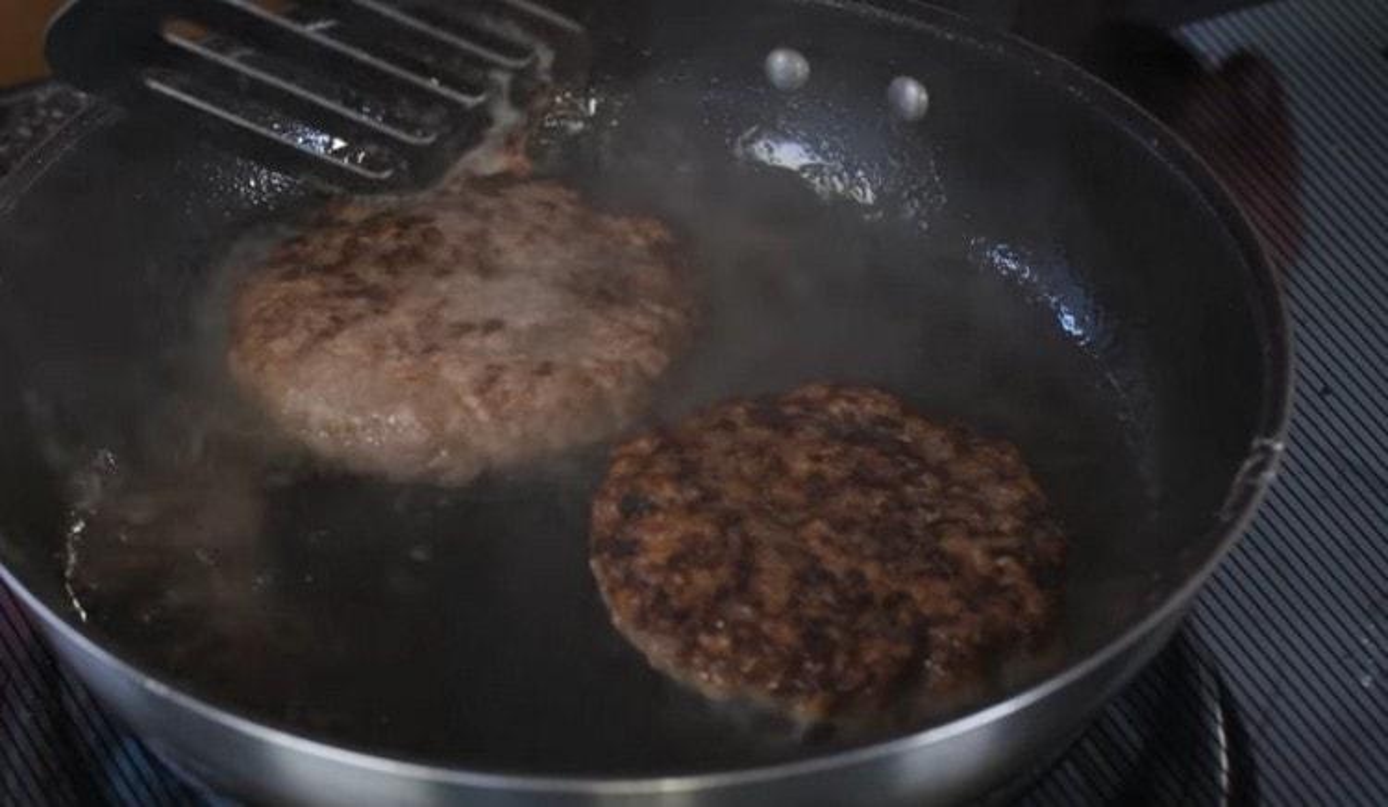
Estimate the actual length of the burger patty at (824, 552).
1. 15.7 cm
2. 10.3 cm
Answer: 2. 10.3 cm
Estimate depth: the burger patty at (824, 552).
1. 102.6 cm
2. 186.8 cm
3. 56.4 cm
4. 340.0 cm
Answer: 3. 56.4 cm
